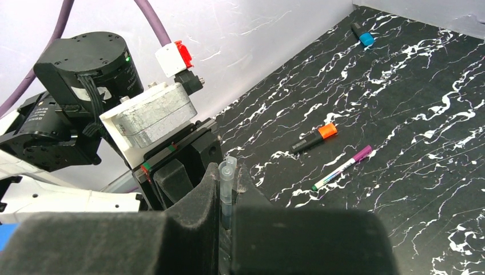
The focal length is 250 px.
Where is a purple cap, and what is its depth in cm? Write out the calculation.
Position in the image: (362, 154)
Opposite edges: (355, 160), (371, 147)
Size in pixels = sqrt((371 - 355)^2 + (160 - 147)^2) = 21 px
Real size ≈ 4.1 cm
Depth = focal length * real size / size in pixels = 250 * 4.1 / 21 = 48.8 cm
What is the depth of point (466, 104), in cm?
46.4
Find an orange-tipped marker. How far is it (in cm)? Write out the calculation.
Position in the image: (327, 130)
Opposite edges: (292, 152), (334, 127)
Size in pixels = sqrt((334 - 292)^2 + (152 - 127)^2) = 49 px
Real size ≈ 10.6 cm
Depth = focal length * real size / size in pixels = 250 * 10.6 / 49 = 54.1 cm
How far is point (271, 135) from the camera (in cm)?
61.3
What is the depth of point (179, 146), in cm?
19.4
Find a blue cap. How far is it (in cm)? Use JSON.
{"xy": [366, 38], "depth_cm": 64.6}
